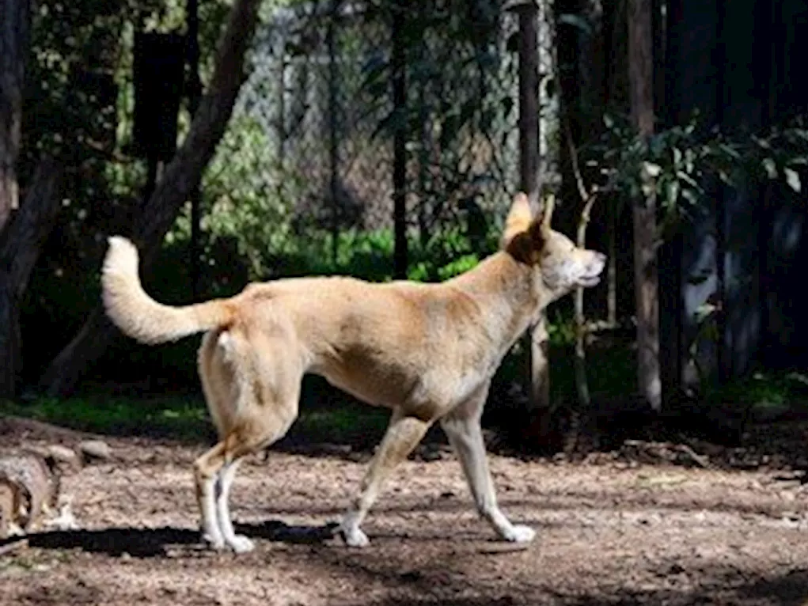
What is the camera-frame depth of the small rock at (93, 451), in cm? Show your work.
Opposite edges: (77, 447), (113, 451)
Real size across the line of sight ≈ 15.5 cm
Size in pixels = √((113 − 77)² + (451 − 447)²) = 36 px
Focal length ≈ 2470 px
Depth = focal length × real size / size in pixels = 2470 × 15.5 / 36 = 1063.5 cm
